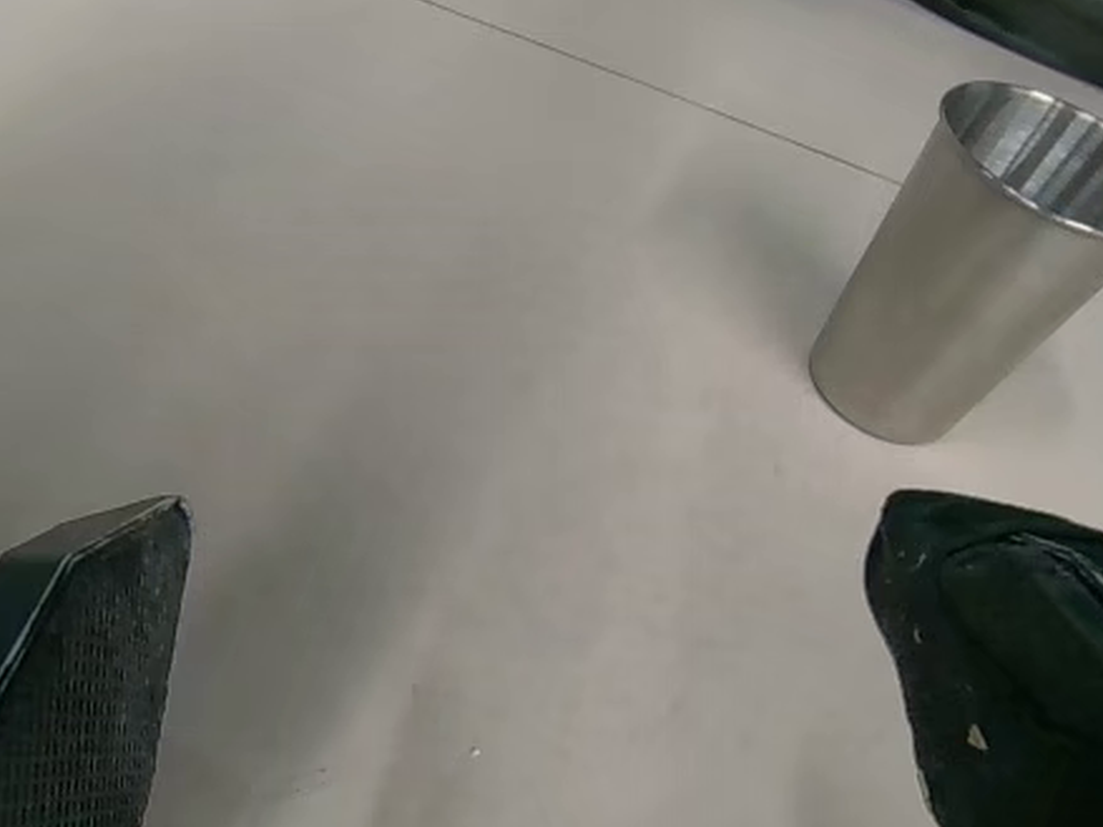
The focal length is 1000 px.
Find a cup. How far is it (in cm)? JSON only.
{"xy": [996, 260], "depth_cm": 23.5}
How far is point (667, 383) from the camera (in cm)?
26.7
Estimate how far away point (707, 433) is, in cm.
25.8
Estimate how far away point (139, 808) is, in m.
0.09
